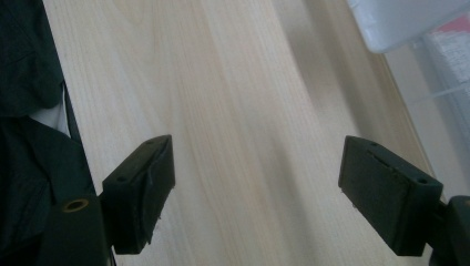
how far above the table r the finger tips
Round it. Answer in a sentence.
The drop is 5 centimeters.
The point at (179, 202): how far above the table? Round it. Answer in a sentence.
It's 0 centimeters up.
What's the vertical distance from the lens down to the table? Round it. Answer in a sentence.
It's 16 centimeters up.
